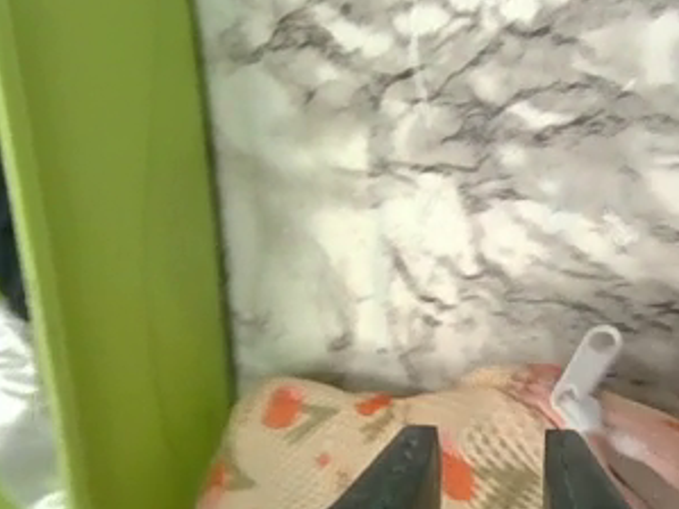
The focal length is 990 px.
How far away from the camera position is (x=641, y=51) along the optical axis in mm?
217

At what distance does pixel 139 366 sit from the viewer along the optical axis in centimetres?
37.2

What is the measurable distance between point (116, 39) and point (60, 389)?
0.384 ft

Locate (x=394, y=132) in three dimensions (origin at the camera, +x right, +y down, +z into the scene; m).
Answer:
(0.017, -0.036, 0.299)

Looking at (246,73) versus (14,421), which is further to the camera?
(14,421)

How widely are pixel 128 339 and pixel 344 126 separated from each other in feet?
0.37

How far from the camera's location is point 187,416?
1.297 feet

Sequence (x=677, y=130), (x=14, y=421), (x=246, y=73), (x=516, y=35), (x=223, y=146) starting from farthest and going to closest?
1. (x=14, y=421)
2. (x=223, y=146)
3. (x=246, y=73)
4. (x=516, y=35)
5. (x=677, y=130)

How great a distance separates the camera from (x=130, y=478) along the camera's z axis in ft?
1.24

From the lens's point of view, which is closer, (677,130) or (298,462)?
(677,130)

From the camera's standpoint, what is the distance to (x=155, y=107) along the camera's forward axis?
0.36 m

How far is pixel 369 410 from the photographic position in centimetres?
28.8

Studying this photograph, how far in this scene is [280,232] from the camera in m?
0.36

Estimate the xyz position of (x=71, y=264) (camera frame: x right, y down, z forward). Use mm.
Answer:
(-85, 4, 343)

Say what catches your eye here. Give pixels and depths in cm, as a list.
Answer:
- bag [314,432]: 30.4 cm

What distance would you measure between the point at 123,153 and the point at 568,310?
6.80 inches

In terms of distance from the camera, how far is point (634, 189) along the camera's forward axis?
22.7 cm

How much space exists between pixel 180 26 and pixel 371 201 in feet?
0.35
